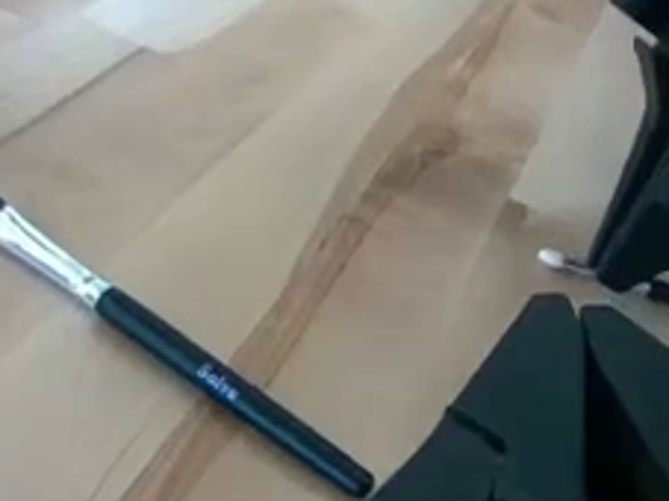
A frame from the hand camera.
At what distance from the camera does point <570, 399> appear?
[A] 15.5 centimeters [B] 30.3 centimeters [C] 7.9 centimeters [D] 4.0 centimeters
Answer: [C]
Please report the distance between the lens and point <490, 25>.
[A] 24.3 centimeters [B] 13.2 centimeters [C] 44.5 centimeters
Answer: [C]
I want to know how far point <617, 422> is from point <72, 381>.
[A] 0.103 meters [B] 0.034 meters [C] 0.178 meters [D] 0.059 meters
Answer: [C]
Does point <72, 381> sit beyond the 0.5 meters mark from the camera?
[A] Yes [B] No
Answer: [B]
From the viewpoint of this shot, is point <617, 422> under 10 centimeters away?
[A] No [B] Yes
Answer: [B]
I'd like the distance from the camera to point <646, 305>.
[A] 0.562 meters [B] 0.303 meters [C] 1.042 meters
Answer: [B]
